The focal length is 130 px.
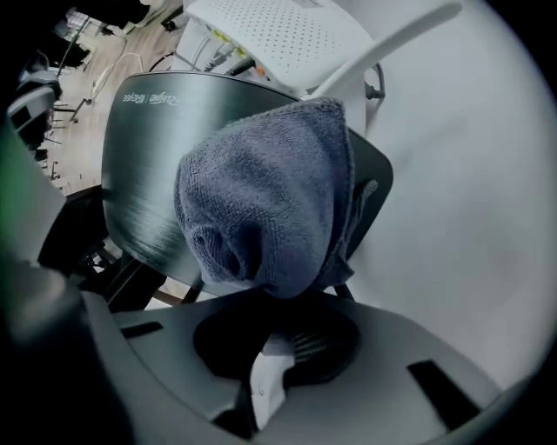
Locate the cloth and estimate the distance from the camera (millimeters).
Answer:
(270, 201), 69 millimeters

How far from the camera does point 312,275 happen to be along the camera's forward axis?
0.271 ft

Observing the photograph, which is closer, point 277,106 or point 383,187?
point 277,106

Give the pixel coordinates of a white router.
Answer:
(279,34)

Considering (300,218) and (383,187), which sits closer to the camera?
(300,218)

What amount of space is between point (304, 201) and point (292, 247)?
2.7 cm

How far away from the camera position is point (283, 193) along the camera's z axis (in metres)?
0.069

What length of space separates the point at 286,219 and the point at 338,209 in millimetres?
37

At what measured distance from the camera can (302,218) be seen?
0.072 meters

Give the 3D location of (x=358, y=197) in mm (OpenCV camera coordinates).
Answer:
(58, -18, 90)

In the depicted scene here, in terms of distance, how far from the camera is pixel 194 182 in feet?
0.217

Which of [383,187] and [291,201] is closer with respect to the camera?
[291,201]

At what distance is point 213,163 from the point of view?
6.5cm

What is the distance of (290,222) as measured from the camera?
0.072m

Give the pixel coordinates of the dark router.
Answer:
(147,173)

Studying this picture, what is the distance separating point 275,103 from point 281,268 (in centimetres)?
10.5

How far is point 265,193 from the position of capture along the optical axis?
0.224ft

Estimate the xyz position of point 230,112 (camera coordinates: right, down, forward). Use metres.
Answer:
(-0.032, -0.070, 0.067)

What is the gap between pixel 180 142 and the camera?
0.240ft

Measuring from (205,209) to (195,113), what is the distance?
7.1 cm
